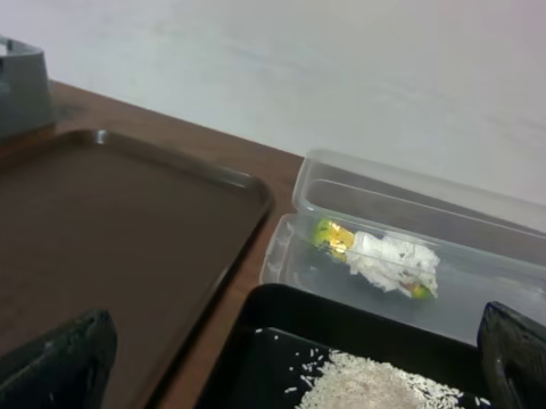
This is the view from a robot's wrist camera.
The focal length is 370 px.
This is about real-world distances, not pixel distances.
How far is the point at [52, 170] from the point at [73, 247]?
0.150 m.
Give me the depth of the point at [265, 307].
0.296 m.
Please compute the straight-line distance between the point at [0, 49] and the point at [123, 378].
0.615 m.
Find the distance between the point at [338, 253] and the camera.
0.363 m.
